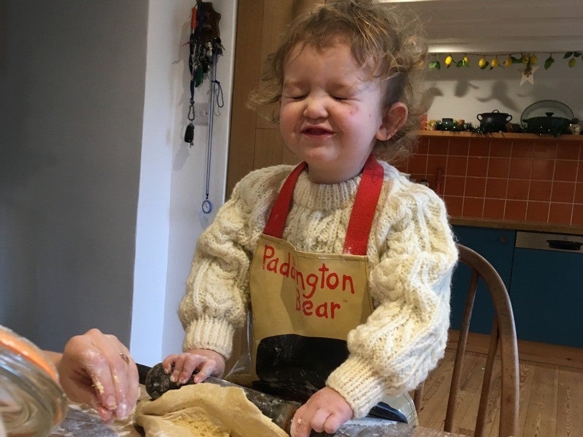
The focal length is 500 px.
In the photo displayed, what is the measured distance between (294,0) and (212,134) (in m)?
0.55

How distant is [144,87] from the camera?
5.45 feet

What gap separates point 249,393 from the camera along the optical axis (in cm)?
56

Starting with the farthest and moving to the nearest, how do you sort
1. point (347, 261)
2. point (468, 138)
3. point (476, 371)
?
point (468, 138)
point (476, 371)
point (347, 261)

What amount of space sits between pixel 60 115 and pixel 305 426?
166 centimetres

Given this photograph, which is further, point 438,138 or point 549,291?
point 438,138

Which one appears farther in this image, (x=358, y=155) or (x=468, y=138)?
(x=468, y=138)

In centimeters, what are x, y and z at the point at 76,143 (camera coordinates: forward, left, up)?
(178, 77, 27)

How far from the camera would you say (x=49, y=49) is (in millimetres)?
1806

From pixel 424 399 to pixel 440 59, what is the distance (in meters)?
2.48

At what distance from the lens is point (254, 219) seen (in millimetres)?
771

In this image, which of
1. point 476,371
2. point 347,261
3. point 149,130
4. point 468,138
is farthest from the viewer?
point 468,138

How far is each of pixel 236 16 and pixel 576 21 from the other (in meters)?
2.17

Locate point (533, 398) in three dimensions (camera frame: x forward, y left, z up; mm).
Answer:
(2492, -1214, -906)

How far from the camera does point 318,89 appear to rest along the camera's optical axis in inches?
26.7

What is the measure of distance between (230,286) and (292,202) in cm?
16

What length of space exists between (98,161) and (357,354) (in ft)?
4.76

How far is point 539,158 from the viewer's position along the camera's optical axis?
3.48m

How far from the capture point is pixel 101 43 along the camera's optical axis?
1.73 m

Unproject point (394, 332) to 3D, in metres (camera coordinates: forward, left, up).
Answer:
(0.56, -0.12, -0.13)

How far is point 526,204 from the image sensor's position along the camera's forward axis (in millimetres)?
3545

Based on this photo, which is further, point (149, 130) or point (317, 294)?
point (149, 130)

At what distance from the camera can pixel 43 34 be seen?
1814mm
